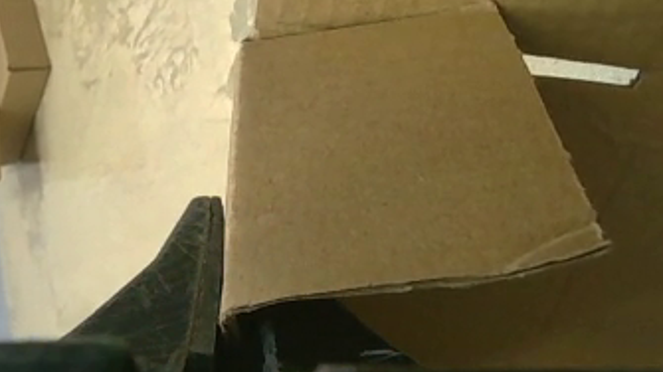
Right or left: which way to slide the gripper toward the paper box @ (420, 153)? right
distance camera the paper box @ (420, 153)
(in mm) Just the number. 98
